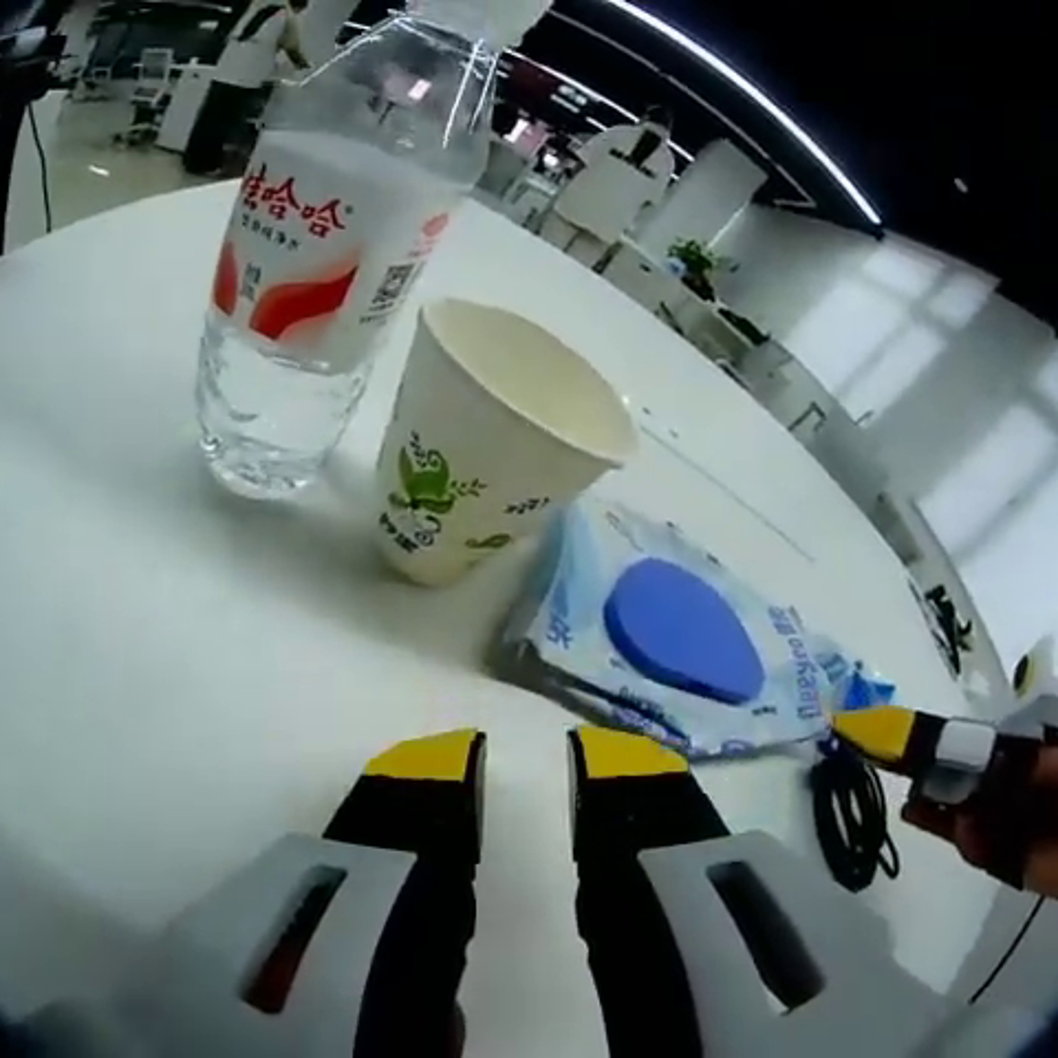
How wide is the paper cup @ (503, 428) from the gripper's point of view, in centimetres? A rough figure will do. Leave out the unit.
6
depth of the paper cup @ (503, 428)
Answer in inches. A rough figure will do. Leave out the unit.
4
